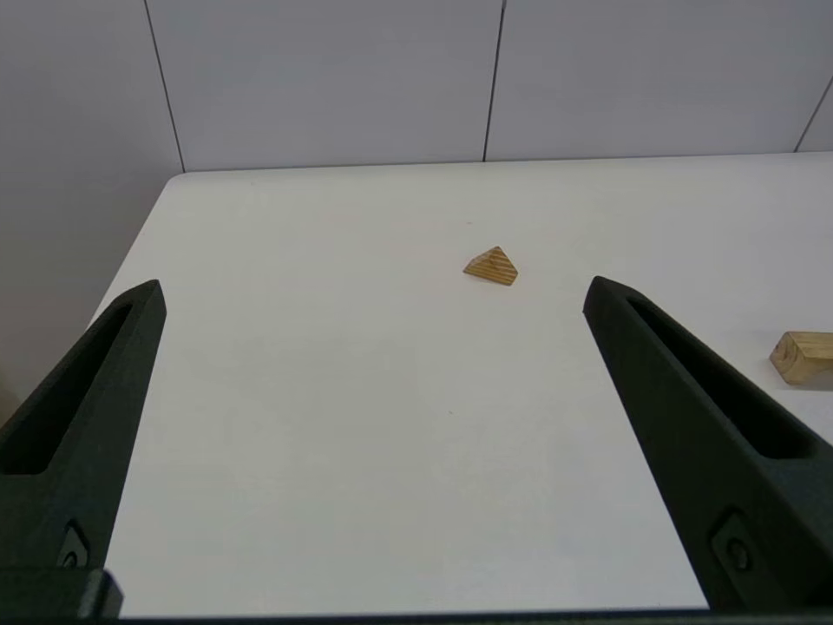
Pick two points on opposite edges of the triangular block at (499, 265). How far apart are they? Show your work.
True size ≈ 4.0 cm
Opposite edges: (476, 258), (516, 270)
Size in the image = √((516 − 476)² + (270 − 258)²) = 42 px
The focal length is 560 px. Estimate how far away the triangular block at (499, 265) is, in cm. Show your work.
Distance from the camera = focal length × true size / size in the image = 560 × 4.0 / 42 = 53.3 cm
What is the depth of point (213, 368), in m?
0.456
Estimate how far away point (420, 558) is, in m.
0.330
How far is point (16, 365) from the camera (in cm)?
96.2
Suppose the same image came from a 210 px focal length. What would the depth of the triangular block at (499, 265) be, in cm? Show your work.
Distance from the camera = focal length × true size / size in the image = 210 × 4.0 / 42 = 20.0 cm
